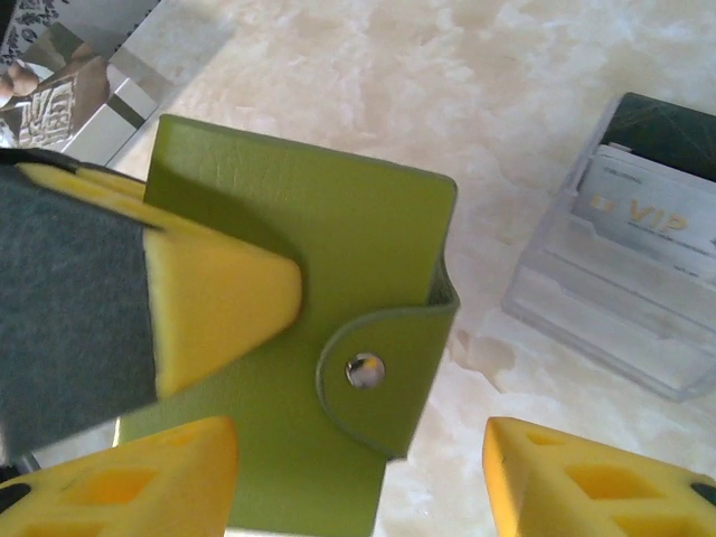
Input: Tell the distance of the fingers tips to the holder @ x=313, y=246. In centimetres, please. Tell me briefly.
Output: Straight-line range from the fingertips to the holder @ x=313, y=246: 4.6 cm.
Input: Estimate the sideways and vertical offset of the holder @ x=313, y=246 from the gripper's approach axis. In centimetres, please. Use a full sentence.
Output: To line the gripper up with the holder @ x=313, y=246 in its own frame, it should move 1.1 cm left and 3.1 cm up.
